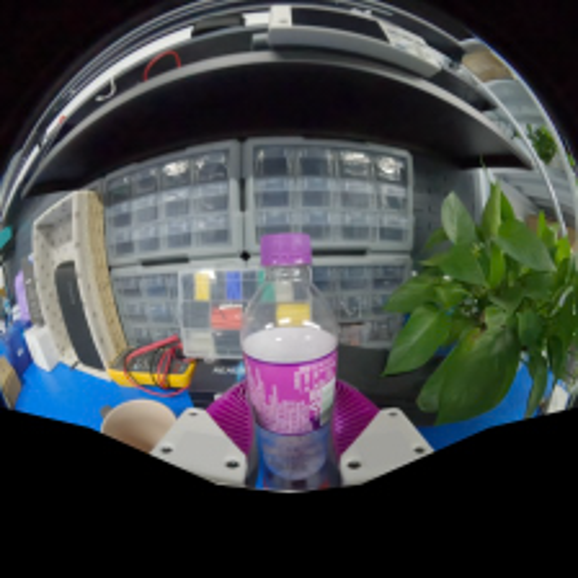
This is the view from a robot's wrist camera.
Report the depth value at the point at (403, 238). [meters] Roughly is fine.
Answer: About 0.34m.
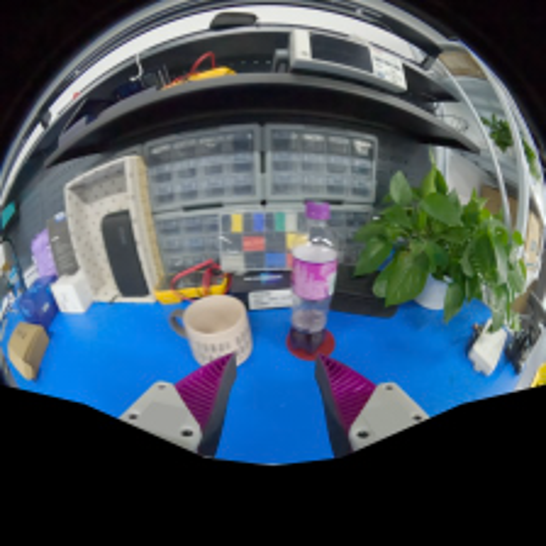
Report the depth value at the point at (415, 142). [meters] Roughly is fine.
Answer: About 0.52m.
